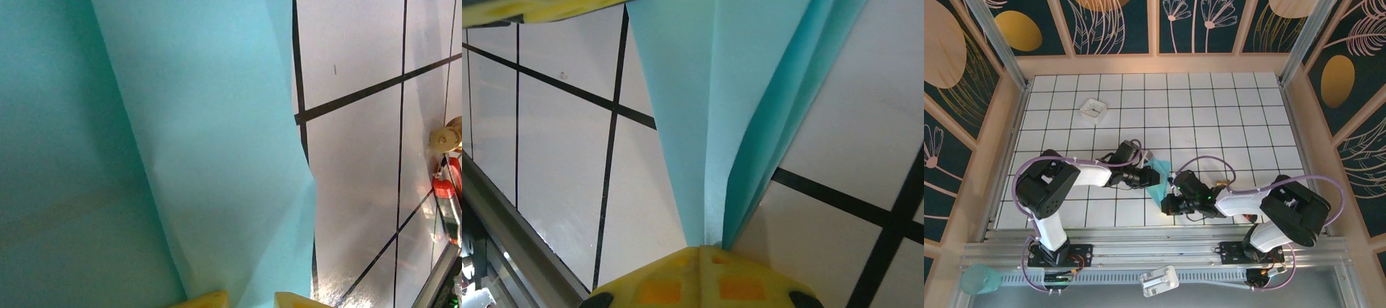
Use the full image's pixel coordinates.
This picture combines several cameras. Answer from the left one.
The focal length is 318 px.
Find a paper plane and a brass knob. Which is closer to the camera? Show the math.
Paper plane: at (215, 158), depth ~ 8.6 cm
Brass knob: at (455, 134), depth ~ 22.2 cm
Depths: 8.6 < 22.2
Closer to the camera: paper plane
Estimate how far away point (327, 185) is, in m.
0.134
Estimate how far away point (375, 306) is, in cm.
20.8
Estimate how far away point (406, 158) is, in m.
0.203
